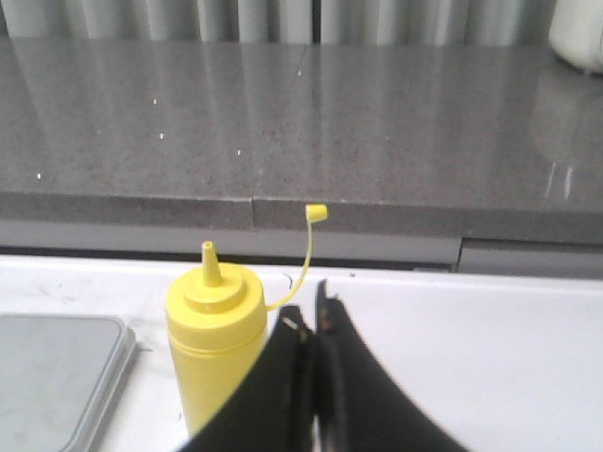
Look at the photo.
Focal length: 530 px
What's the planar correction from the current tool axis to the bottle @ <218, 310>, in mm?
left: 53 millimetres, down: 98 millimetres
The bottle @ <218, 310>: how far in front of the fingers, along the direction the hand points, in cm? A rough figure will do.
17 centimetres
